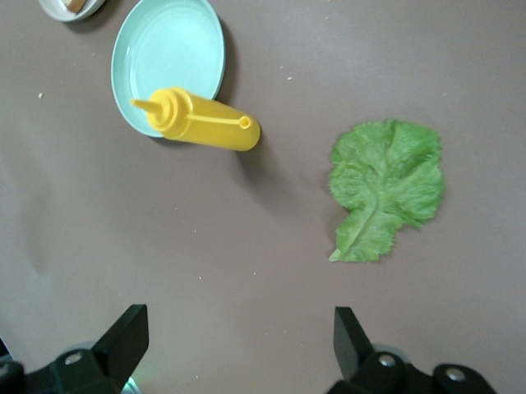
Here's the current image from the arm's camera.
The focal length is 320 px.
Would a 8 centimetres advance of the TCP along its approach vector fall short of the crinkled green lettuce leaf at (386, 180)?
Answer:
Yes
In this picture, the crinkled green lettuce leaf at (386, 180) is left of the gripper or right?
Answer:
Right
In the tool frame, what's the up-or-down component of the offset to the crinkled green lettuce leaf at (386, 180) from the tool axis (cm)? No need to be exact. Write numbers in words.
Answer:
Up by six centimetres
